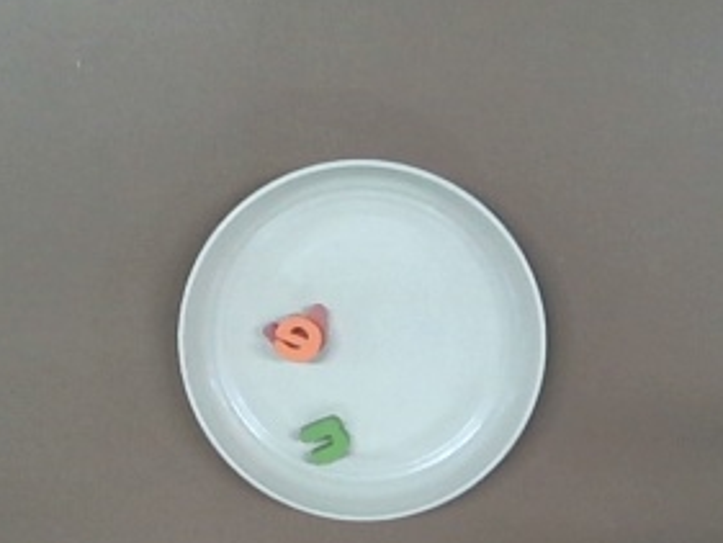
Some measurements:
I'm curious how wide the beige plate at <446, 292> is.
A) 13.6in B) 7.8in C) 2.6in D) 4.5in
B
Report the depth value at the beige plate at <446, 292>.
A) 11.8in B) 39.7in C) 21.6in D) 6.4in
C
